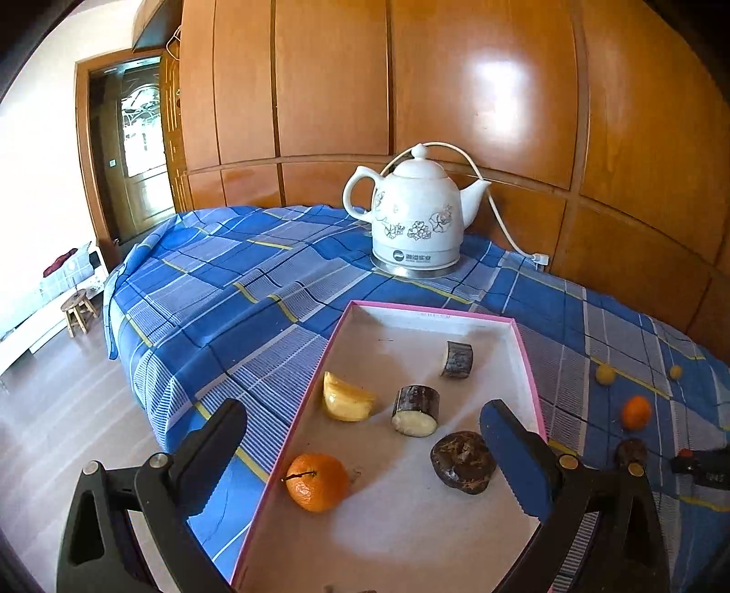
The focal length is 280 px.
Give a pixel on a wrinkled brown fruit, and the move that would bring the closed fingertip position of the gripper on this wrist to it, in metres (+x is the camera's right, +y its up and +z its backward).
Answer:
[463, 461], offset (0.068, -0.061, -0.032)

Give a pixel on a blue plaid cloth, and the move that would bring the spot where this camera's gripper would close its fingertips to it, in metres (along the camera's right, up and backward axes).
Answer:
(256, 292), offset (-0.155, 0.073, -0.257)

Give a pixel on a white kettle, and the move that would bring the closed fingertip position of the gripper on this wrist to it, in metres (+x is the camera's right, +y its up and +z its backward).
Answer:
(415, 219), offset (0.073, 0.173, -0.241)

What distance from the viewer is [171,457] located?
0.201 ft

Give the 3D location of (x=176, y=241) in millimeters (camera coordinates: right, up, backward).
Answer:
(-510, 208, -624)

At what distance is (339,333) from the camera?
0.28 metres

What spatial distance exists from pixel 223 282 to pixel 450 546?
18.70 inches

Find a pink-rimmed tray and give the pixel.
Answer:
[529, 360]

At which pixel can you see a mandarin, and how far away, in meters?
(316, 481), 0.149 meters

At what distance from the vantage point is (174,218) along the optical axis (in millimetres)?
651

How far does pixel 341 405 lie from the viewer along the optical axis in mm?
211

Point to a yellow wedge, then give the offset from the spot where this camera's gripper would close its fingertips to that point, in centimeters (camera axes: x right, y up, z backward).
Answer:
(346, 397), offset (-1.3, -2.6, -8.2)

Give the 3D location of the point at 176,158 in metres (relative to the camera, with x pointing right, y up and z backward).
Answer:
(-1.597, 1.363, -1.718)

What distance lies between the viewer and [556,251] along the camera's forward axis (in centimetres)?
44.2

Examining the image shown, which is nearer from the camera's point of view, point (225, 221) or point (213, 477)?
point (213, 477)

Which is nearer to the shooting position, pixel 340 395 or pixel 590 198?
pixel 340 395

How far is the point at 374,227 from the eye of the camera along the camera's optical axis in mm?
428

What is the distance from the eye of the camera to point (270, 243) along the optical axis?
0.55m

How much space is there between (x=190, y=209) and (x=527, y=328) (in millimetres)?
1547

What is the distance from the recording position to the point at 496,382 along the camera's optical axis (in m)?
0.25

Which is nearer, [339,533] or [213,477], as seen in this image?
[213,477]

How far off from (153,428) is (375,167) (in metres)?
0.64

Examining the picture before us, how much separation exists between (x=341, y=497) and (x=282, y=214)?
721 millimetres
